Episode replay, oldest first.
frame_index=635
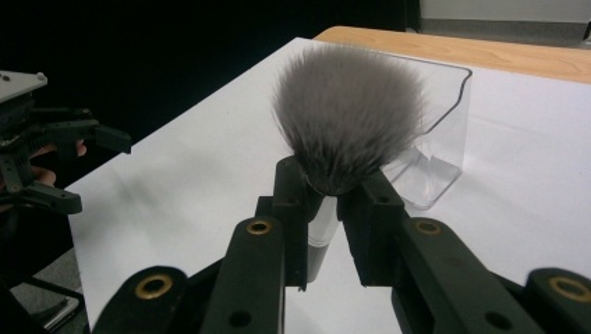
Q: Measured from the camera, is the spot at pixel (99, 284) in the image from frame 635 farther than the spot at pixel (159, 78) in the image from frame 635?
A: No.
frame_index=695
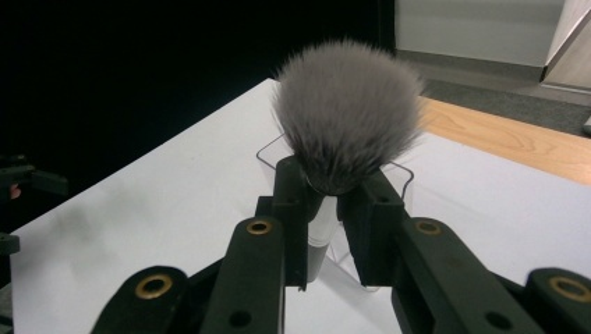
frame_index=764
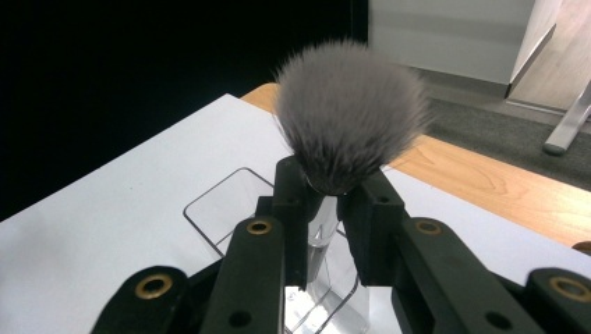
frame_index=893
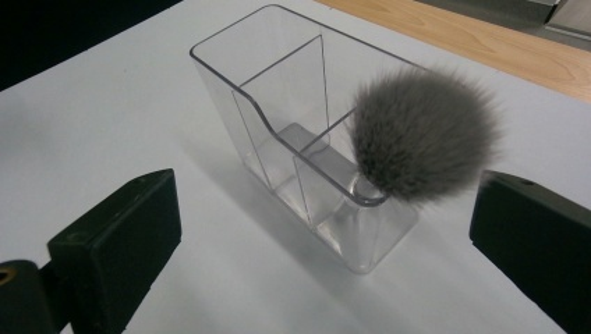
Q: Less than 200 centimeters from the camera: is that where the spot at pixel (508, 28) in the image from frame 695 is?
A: Yes.
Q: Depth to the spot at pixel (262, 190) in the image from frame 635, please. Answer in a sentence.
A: Its depth is about 33.9 centimeters.
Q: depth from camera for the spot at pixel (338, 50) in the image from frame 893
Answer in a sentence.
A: It's about 16.0 centimeters away.
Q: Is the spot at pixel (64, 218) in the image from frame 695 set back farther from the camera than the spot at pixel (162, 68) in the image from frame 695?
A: No.
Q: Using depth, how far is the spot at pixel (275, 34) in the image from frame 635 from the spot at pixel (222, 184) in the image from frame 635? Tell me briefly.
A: roughly 83.8 centimeters
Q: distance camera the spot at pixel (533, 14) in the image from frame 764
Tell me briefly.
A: Approximately 131.8 centimeters.
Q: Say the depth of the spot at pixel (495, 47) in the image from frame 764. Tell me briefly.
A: Close to 143.4 centimeters.
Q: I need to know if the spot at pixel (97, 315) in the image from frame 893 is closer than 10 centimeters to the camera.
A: Yes.
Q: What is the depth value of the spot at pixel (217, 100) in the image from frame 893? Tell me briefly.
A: Close to 17.7 centimeters.
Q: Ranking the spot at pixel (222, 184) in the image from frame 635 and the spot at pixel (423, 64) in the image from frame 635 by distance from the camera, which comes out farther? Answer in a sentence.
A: The spot at pixel (222, 184) in the image from frame 635 is deeper.
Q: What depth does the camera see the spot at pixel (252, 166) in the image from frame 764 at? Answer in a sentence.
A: That's 40.7 centimeters.
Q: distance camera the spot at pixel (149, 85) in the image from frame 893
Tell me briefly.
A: Approximately 32.3 centimeters.
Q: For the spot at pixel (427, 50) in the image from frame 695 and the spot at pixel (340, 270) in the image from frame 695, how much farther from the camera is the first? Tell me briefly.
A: Roughly 148.9 centimeters.
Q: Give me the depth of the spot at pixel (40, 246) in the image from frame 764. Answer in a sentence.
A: The camera is 36.1 centimeters from the spot at pixel (40, 246) in the image from frame 764.
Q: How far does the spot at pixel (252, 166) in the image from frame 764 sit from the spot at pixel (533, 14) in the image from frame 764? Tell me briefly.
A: Looks like 157.5 centimeters.
